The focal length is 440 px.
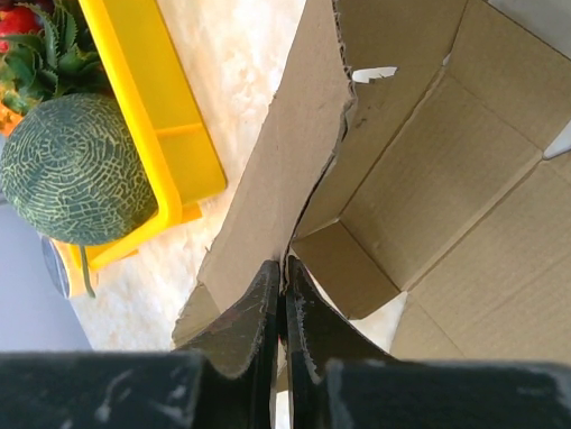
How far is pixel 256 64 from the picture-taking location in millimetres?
280

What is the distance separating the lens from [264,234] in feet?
0.486

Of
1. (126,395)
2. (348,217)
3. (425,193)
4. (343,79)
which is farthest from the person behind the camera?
(348,217)

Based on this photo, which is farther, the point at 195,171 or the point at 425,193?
the point at 195,171

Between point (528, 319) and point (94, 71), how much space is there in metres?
0.357

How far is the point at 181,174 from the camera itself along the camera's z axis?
30.5 centimetres

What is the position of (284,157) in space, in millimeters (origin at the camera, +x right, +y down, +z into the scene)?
(0, -17, 131)

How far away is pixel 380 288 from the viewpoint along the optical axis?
0.792ft

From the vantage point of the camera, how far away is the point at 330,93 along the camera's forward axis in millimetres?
105

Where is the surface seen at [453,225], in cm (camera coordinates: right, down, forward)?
(8.1, 0.5, 21.0)

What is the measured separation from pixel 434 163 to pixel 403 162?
0.054 feet

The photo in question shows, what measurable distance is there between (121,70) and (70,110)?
0.057 metres

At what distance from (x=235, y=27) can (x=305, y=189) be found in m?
0.206

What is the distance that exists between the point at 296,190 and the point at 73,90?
12.18 inches

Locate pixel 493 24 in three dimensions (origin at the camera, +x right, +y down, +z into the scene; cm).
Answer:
(8.2, -7.5, 17.0)

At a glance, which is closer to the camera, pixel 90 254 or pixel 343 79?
pixel 343 79

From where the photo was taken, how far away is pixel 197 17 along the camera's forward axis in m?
0.311

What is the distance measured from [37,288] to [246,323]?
0.839 m

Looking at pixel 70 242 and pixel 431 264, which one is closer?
pixel 431 264

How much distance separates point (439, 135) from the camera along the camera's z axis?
200 mm

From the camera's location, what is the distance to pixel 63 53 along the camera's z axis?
13.82 inches

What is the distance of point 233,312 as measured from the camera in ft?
0.322

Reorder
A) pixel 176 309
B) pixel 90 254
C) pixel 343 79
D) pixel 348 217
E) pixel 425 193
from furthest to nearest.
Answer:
pixel 176 309 > pixel 90 254 > pixel 348 217 > pixel 425 193 > pixel 343 79
